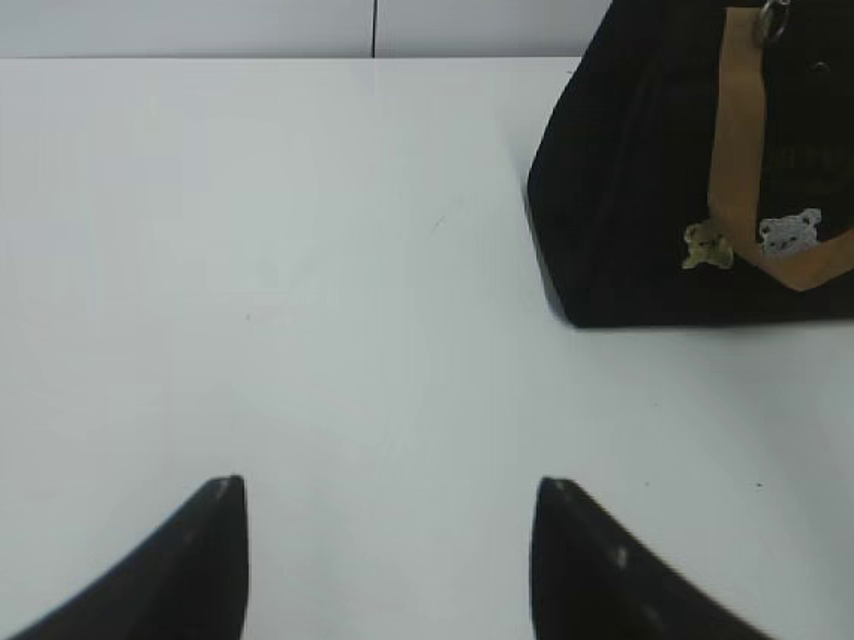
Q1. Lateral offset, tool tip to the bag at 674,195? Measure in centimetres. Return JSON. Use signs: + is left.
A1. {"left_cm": -15.3}

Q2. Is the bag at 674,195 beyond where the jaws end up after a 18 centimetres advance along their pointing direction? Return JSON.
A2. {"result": true}

